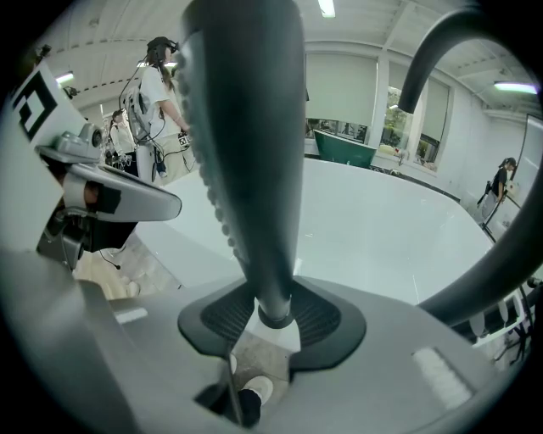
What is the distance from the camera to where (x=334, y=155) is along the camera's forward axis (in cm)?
209.0

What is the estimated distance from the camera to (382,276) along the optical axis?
53.9 centimetres

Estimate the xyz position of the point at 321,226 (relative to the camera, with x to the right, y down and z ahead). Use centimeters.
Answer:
(29.2, 6.6, 75.2)

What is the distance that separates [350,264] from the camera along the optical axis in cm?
62.8

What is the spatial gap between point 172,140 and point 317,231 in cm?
121.2

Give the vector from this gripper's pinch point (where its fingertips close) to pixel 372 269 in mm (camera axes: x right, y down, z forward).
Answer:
(557, 248, 475)

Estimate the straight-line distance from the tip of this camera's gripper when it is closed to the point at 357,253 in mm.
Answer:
778

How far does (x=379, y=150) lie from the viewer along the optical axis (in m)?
2.153

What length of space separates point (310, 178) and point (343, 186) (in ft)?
0.599

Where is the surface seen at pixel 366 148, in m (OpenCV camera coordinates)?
(1.602, -1.161, 1.785)

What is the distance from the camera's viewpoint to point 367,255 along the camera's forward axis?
650 mm

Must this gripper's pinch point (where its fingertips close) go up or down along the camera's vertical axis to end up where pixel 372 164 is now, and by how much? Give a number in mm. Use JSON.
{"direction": "up", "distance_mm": 1211}

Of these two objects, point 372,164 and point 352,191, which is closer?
point 352,191

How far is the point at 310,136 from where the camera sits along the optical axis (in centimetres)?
279.9

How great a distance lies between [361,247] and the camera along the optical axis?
679 mm

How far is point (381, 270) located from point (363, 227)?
0.273 meters

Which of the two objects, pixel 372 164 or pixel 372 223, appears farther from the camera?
pixel 372 164

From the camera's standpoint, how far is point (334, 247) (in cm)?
72.1

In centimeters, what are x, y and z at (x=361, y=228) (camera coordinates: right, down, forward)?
(50.7, 7.1, 64.9)

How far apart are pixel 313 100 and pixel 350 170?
2898 mm

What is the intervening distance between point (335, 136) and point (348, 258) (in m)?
2.192

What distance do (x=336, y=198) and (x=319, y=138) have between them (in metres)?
2.051

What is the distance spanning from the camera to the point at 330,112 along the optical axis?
2.237 metres
